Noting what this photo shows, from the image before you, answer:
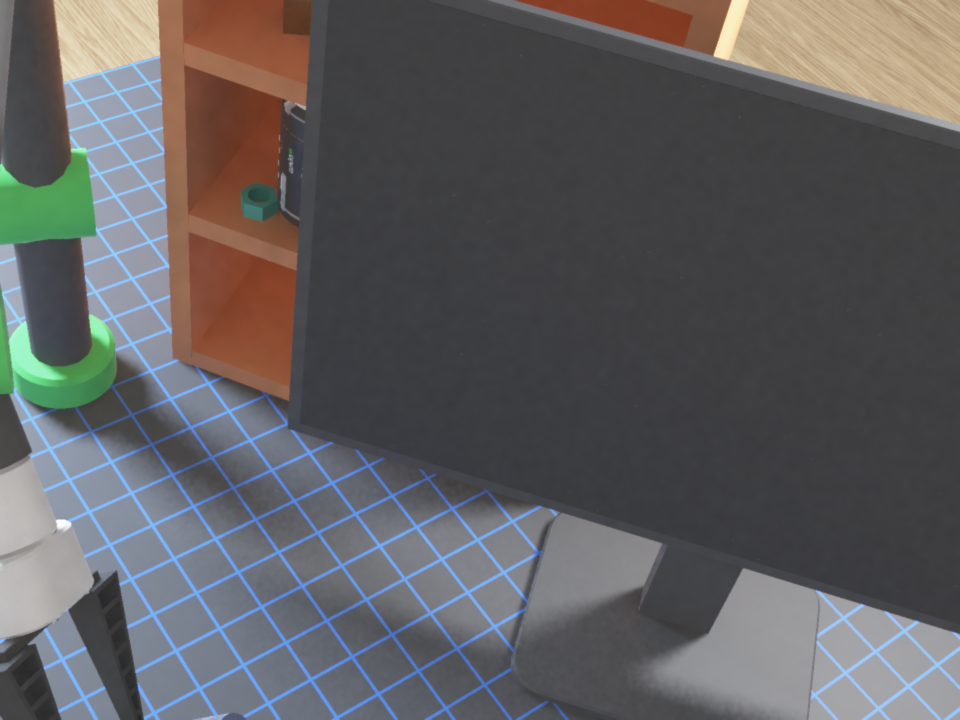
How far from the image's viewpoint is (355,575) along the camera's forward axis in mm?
1008

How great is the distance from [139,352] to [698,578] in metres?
0.50

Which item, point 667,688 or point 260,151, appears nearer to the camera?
point 667,688

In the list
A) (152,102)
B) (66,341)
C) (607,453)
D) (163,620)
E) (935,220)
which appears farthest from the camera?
(152,102)

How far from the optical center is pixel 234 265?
44.74 inches

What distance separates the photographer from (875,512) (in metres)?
0.85

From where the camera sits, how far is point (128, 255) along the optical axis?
3.917 ft

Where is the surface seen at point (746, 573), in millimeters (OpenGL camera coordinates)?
(210, -168, -1048)

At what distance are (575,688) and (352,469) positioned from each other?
0.831 ft

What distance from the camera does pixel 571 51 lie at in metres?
0.67

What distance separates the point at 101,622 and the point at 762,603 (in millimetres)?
519

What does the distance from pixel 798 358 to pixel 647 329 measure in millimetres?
88

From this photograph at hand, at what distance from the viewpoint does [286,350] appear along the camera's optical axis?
44.20 inches

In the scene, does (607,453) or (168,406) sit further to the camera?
(168,406)

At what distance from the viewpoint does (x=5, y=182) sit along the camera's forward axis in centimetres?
91.8

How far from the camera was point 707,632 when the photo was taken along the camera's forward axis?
100.6 cm

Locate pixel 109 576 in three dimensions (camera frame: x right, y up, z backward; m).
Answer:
(-0.211, -0.123, -0.759)
